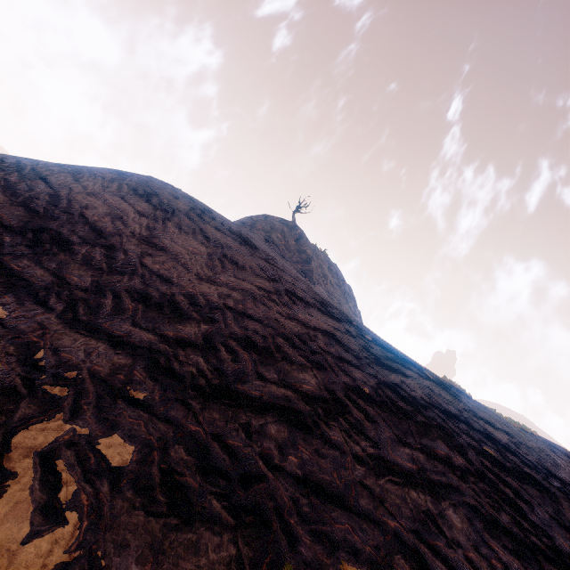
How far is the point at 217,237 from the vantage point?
13.2 metres

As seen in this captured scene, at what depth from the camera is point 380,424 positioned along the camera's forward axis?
5.82 m

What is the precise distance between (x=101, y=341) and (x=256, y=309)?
4.27 m

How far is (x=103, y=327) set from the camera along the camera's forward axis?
227 inches

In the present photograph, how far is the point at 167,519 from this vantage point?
2.93m

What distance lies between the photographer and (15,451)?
2.90 meters

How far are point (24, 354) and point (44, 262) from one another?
3693mm

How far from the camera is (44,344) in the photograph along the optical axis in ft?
15.2

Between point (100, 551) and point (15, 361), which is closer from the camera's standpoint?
point (100, 551)

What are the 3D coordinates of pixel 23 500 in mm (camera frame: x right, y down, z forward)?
(-2313, 1911, 2521)

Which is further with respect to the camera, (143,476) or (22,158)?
(22,158)

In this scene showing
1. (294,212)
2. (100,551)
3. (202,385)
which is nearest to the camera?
(100,551)

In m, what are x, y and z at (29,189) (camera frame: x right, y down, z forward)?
(-8.24, -3.09, 9.20)

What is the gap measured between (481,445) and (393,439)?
2669 mm

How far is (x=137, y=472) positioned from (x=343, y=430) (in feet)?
11.4

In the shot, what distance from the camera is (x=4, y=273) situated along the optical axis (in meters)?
5.98

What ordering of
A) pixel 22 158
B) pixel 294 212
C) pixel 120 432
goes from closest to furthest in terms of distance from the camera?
pixel 120 432
pixel 22 158
pixel 294 212

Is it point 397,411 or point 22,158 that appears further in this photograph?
point 22,158

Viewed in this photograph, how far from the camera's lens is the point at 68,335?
5.14 metres

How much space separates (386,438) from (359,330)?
5.67 metres

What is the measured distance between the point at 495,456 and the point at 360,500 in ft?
14.4

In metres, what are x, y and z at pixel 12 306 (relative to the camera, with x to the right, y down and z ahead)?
(-4.97, 0.40, 5.20)

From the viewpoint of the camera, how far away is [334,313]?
1140 cm
